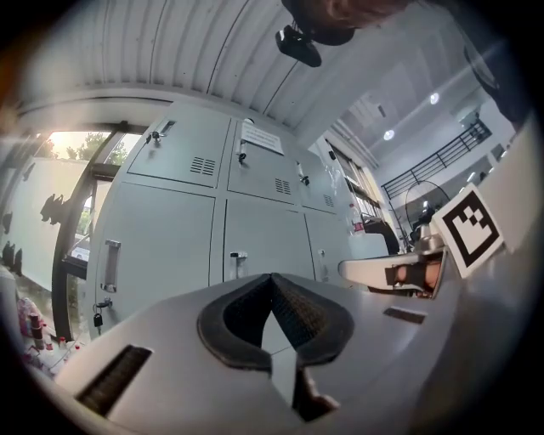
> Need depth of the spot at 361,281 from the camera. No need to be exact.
Close to 12 cm.
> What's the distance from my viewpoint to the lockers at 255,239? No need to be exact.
Maybe 34 cm.
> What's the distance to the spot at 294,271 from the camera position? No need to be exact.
36 cm, roughly.
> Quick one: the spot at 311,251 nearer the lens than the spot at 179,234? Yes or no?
no
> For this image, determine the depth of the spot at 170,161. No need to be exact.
30 cm from the camera.
